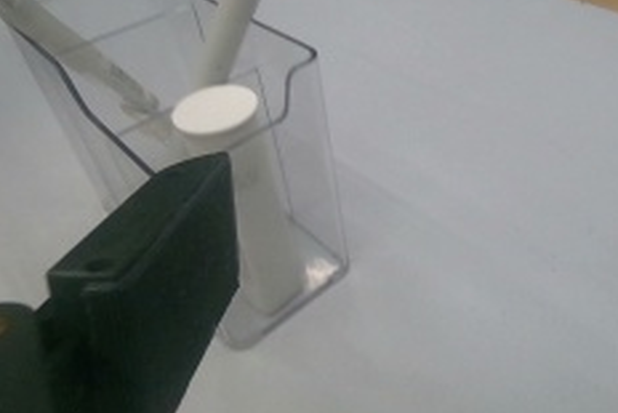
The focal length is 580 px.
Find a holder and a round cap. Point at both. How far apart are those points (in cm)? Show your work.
Holder: pixel (310, 150), depth: about 19.5 cm
Round cap: pixel (214, 113), depth: about 18.2 cm
Difference across the image: about 3.1 cm
Depth difference = 19.5 - 18.2 = 1.3 cm
Total distance = sqrt(difference across the image^2 + depth difference^2) = sqrt(3.1^2 + 1.3^2) = 3.4 cm
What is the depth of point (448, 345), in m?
0.21
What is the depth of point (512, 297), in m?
0.23
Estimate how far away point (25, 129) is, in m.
0.34
